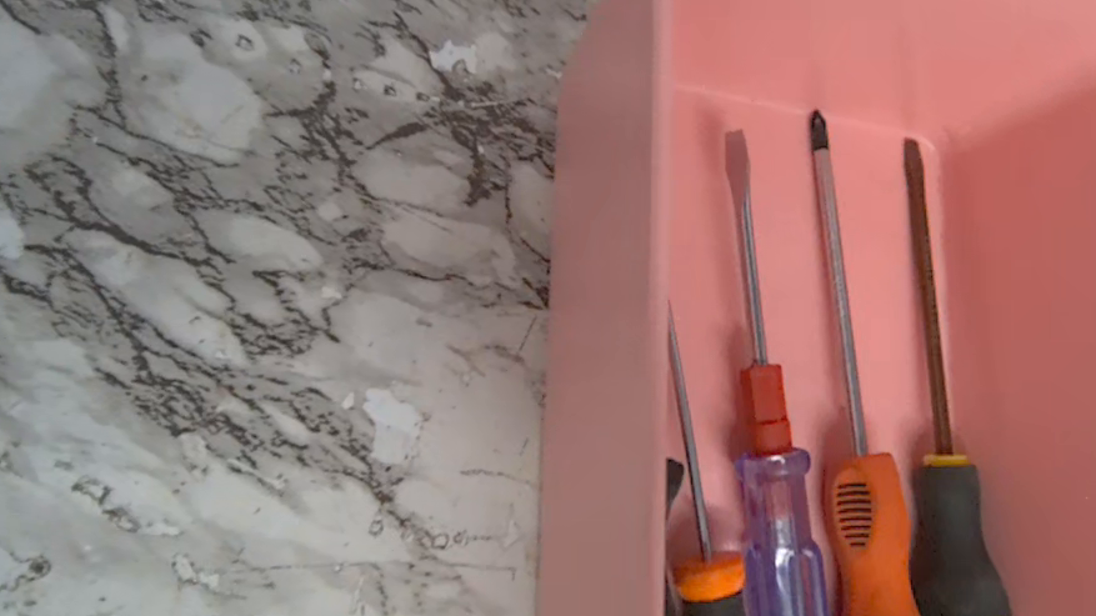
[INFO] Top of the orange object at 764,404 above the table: 1.8 centimetres.
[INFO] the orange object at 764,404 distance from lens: 22.6 centimetres.
